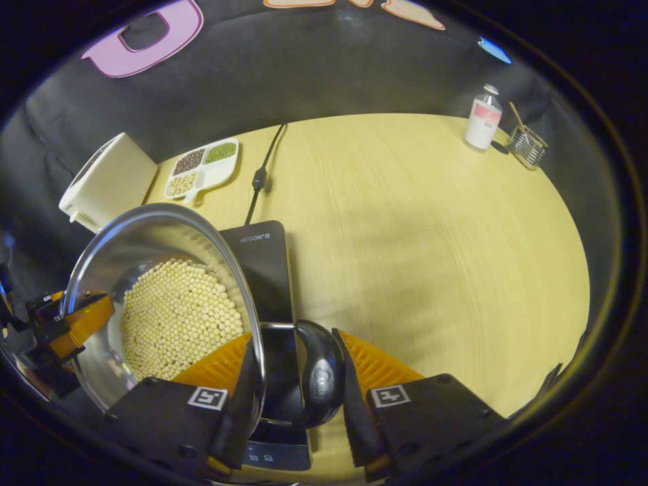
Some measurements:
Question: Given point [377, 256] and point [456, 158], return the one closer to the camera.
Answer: Looks like point [377, 256].

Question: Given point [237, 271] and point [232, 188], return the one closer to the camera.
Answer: Looks like point [237, 271].

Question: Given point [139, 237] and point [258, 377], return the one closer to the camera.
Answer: Looks like point [258, 377].

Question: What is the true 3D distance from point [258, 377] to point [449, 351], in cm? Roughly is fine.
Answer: About 22 centimetres, straight-line.

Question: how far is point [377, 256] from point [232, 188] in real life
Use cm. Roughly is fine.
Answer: Best guess: 26 centimetres.

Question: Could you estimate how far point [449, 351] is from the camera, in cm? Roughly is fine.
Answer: Point [449, 351] sits about 19 centimetres away.

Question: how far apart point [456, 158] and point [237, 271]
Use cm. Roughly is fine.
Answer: Around 42 centimetres.

